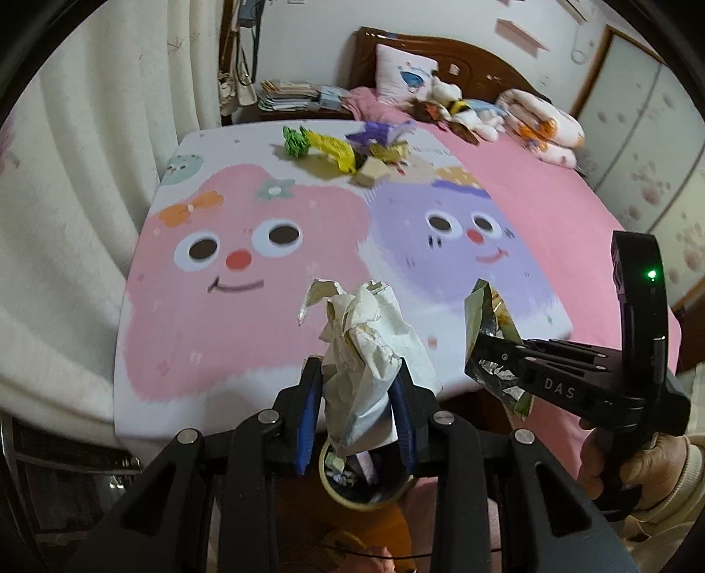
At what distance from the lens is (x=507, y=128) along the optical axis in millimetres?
1387

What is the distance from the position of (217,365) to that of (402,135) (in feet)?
1.618

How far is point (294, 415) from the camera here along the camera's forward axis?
7.9cm

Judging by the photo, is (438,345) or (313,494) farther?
(313,494)

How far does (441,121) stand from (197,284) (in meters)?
1.307

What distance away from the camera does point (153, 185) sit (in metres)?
0.357

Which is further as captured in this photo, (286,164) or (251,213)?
(286,164)

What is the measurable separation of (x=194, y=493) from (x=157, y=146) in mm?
581

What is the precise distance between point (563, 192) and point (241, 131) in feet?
4.983

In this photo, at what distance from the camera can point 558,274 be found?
642mm

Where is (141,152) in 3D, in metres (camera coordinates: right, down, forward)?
(-0.343, -0.237, 0.294)

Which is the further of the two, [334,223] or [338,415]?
[334,223]

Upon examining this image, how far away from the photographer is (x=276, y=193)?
39.5cm

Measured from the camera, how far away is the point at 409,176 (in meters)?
0.483

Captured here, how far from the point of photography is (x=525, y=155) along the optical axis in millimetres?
1210

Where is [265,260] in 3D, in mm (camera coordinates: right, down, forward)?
(-106, -46, 324)

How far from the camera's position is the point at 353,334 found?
0.352 feet

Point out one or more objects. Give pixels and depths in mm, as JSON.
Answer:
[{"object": "cartoon bedspread", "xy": [247, 308], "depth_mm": 286}, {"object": "small round trash bin", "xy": [352, 493], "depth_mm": 650}, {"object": "green crumple", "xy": [294, 141], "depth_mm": 436}, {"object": "beige block", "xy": [372, 170], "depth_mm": 424}, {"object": "purple wrapper", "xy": [379, 130], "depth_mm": 421}, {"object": "crumpled white paper wad", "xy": [370, 344], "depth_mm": 102}]
